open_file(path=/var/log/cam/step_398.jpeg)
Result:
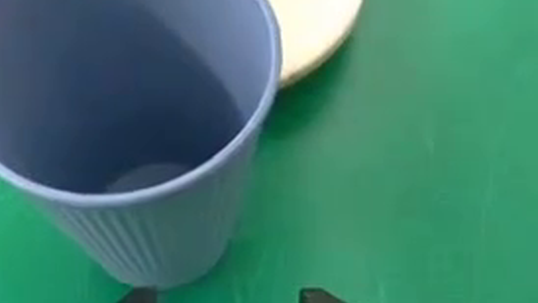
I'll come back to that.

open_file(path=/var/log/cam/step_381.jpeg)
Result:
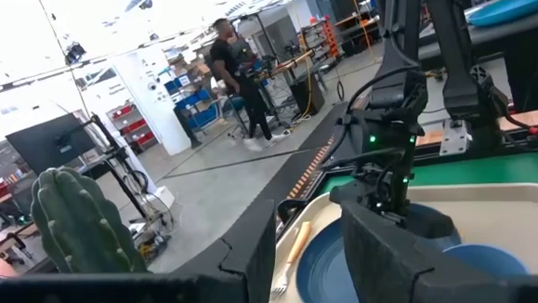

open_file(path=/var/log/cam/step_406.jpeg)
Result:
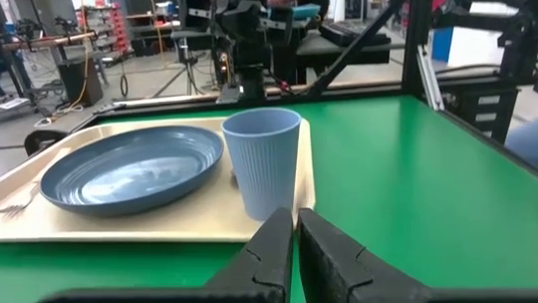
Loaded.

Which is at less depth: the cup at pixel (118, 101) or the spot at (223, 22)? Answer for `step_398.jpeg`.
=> The spot at (223, 22).
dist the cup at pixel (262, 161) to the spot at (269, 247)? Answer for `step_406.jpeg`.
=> Roughly 21.8 cm.
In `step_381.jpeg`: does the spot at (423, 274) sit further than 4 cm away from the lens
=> Yes.
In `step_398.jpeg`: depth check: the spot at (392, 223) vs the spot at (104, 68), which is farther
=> The spot at (392, 223).
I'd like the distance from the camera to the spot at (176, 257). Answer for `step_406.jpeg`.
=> Roughly 31.4 cm.
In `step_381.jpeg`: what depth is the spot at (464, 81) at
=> Roughly 53.5 cm.
